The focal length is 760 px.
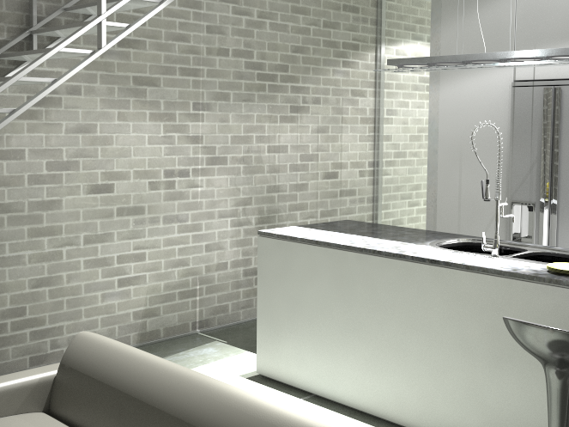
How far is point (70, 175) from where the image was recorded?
5.28 metres

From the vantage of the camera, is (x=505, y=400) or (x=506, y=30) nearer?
(x=505, y=400)

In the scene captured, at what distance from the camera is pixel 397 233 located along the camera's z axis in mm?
4998

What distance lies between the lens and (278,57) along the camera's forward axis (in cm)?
653

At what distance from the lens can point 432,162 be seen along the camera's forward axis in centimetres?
628

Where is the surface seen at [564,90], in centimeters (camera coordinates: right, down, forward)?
(200, -88, 538)

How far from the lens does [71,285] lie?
5369 mm

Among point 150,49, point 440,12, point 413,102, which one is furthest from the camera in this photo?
point 413,102

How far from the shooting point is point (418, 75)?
7093mm

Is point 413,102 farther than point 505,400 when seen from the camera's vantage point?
Yes

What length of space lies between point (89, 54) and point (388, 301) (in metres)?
2.22

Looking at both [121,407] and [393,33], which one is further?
[393,33]

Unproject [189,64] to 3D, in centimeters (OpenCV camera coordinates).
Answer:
(-74, -116, 588)

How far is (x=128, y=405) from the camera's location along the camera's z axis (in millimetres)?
3102

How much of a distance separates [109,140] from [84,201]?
472 mm

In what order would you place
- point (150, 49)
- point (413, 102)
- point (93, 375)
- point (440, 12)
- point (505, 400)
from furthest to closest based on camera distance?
point (413, 102)
point (440, 12)
point (150, 49)
point (505, 400)
point (93, 375)

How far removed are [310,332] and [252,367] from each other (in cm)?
77

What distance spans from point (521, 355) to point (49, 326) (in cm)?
317

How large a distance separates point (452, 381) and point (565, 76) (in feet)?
8.44

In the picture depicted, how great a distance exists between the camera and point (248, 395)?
2.76 m

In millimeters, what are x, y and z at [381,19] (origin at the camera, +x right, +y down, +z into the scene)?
(949, -1898, 7352)

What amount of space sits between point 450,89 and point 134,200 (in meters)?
2.66

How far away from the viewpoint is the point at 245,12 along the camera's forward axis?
623cm
